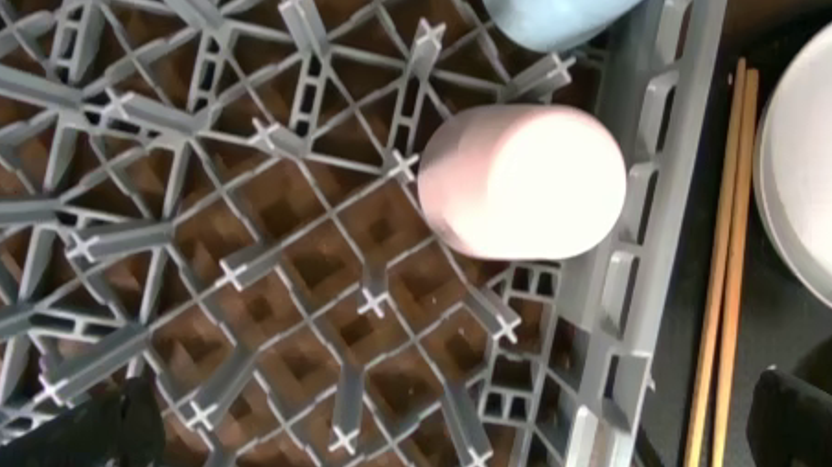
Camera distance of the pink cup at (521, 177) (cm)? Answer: Approx. 22.0 cm
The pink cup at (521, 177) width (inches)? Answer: Approx. 2.4 in
